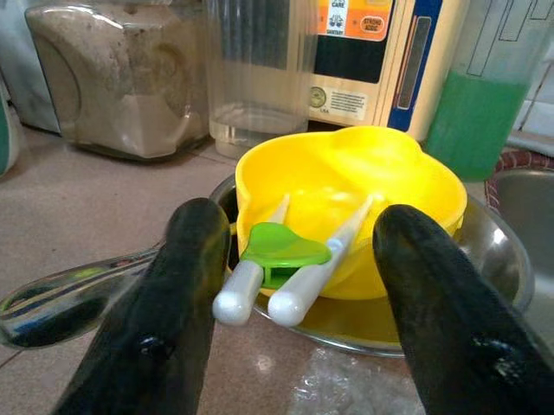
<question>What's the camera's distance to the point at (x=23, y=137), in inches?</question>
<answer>12.3 in.</answer>
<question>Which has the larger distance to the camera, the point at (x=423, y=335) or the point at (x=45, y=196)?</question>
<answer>The point at (x=45, y=196).</answer>
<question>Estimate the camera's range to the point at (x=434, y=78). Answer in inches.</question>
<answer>10.7 in.</answer>
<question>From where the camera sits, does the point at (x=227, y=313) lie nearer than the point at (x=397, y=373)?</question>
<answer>Yes.</answer>
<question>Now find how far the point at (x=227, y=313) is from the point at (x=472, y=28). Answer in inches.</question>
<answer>10.9 in.</answer>
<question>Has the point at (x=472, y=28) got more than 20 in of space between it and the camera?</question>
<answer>No.</answer>
